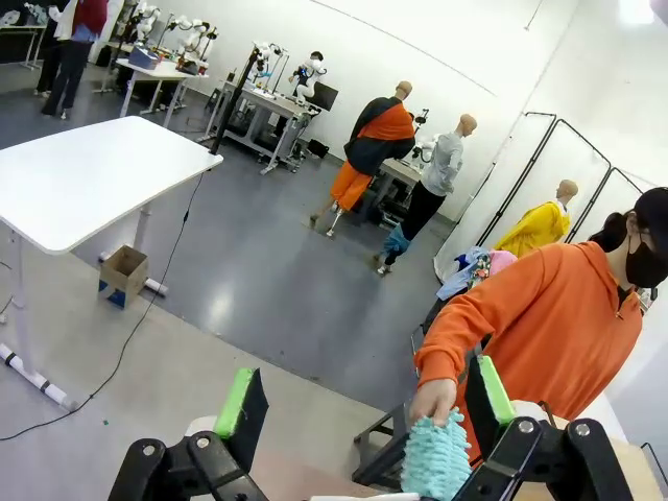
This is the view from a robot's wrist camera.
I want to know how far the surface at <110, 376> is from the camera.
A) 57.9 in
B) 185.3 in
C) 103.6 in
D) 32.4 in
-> A
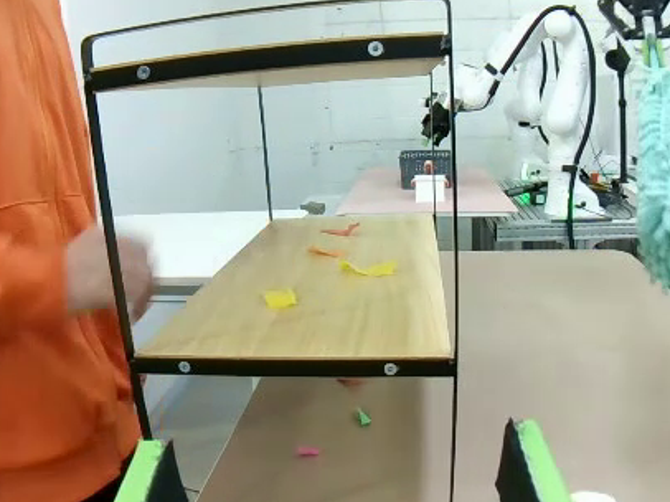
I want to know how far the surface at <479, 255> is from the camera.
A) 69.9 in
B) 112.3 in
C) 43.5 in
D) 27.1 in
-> C
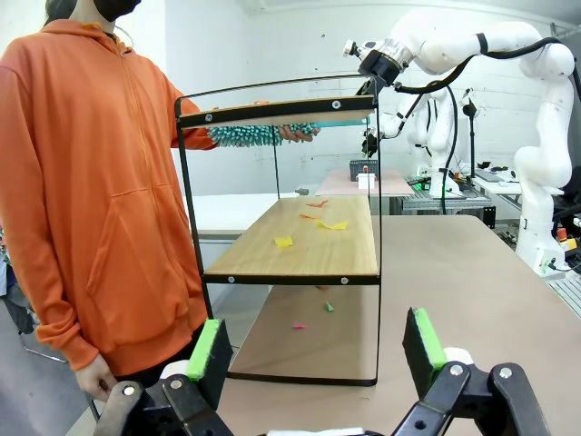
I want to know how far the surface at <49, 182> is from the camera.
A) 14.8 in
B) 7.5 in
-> A
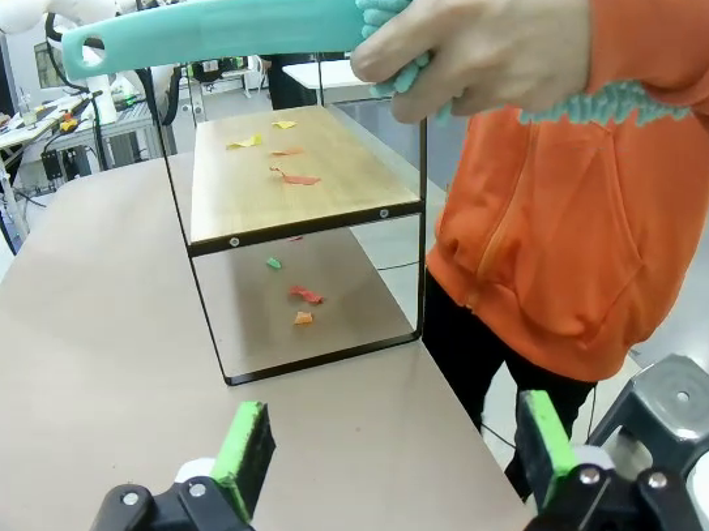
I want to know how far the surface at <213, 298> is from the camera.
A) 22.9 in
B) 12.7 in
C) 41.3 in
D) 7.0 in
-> A
